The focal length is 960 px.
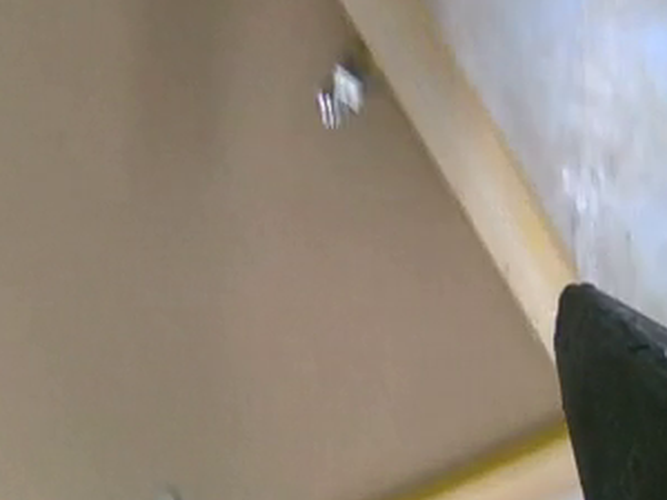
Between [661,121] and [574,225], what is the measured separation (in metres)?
0.033

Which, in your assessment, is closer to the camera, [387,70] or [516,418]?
[387,70]

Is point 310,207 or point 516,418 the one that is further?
point 516,418

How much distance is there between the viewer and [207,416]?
10.47 inches

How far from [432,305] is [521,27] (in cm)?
7.4

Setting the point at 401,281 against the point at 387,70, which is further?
the point at 401,281

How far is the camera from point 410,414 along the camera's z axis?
264mm

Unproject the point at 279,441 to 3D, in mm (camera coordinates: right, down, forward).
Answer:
(-15, 52, 268)

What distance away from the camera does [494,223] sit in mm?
243

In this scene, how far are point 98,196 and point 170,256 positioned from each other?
0.94 inches

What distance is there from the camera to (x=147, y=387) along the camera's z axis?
0.263 metres

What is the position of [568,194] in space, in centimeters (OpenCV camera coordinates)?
(5.8, -1.4, 24.1)

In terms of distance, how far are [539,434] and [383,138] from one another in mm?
92

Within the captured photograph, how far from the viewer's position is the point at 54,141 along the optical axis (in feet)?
0.773

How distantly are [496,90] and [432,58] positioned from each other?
18mm

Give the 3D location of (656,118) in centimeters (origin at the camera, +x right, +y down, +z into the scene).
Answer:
(7.8, -3.2, 23.2)

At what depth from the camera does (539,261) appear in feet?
0.808

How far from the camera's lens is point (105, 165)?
0.781ft

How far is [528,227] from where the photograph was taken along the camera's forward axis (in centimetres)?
24.3

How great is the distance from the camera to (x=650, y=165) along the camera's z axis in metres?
0.237

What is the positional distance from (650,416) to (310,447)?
16.6 cm
